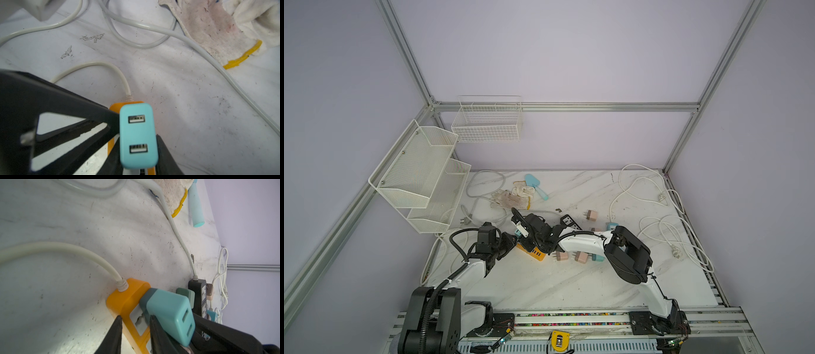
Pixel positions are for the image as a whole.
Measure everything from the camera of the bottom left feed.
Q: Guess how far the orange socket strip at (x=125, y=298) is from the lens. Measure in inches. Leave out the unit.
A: 4.1
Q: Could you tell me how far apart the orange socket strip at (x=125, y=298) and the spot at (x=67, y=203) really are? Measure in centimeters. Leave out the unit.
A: 10.0
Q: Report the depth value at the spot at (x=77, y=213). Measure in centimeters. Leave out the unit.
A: 9.5
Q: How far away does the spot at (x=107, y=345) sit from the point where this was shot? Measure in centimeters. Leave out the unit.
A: 6.1
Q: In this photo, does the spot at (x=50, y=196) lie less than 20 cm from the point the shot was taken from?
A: Yes
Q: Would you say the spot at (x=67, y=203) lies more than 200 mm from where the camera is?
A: No
